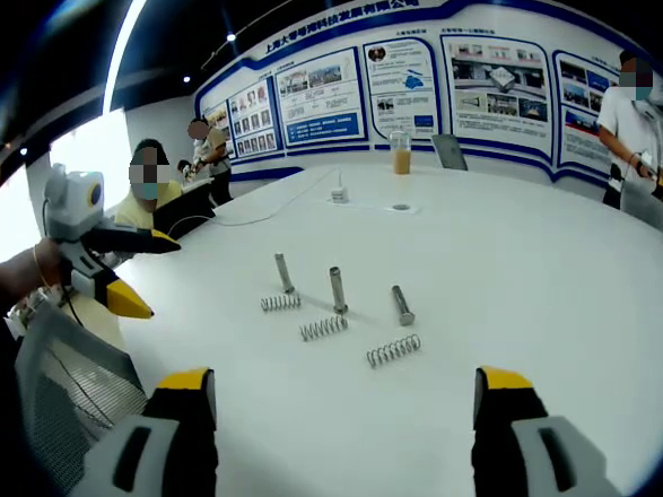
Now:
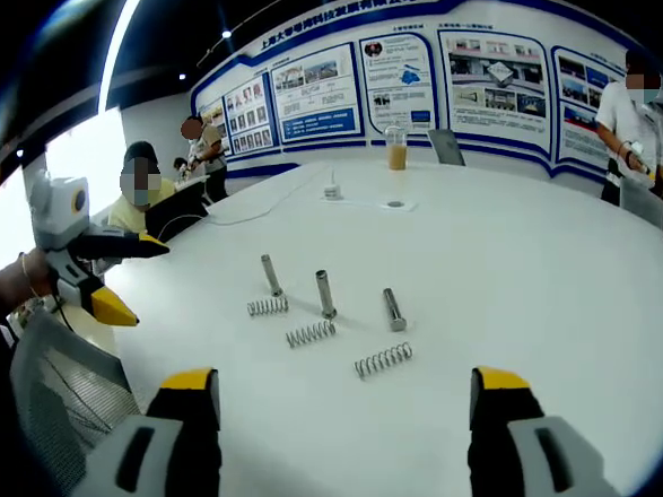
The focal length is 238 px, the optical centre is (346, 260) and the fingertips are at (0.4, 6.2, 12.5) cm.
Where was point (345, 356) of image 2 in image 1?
[354, 350]
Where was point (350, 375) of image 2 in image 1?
[360, 368]
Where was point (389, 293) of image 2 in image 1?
[397, 290]
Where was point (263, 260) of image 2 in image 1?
[277, 258]
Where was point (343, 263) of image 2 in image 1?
[352, 261]
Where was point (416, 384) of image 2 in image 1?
[421, 381]
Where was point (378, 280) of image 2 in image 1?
[386, 277]
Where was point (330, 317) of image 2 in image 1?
[341, 313]
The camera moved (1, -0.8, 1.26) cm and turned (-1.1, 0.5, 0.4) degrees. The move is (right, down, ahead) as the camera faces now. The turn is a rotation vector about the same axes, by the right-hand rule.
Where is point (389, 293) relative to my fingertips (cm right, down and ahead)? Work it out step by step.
In image 1: (397, 290)
Lens distortion: small
With the camera's turn undone = (397, 290) rotated by (1.1, -0.5, -0.4) degrees = (395, 285)
Parallax in y = 285 − 293 = -8 px, too small to triangulate
Estimated depth ≈ 27.0 cm
Right of the camera ≈ 5.0 cm
Down from the camera ≈ 3.9 cm
Offset = (right, down, depth) − fingertips = (5.0, 3.9, 27.0) − (0.4, 6.2, 12.5) = (4.6, -2.3, 14.5) cm
If I closed now, would that point be between the fingertips? no
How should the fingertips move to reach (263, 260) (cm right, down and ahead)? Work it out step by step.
In image 1: (277, 258)
Lens distortion: small
With the camera's turn undone = (277, 258) rotated by (1.1, -0.5, -0.4) degrees = (275, 254)
Parallax in x = 275 − 263 = 12 px
Pixels from centre = 275 − 346 = -71 px
Depth = (focal length × move right − pixels from centre × move ahead) / parallax = (238 × 1 − (-71) × 1.26) / 12 = (238 − (-89.46)) / 12 = 327.46 / 12 = 27.3 cm
Right of the camera ≈ -9.9 cm
Down from the camera ≈ 0.0 cm
Offset = (right, down, depth) − fingertips = (-9.9, 0.0, 27.3) − (0.4, 6.2, 12.5) = (-10.3, -6.2, 14.8) cm
If I closed now, would that point be between the fingertips? no
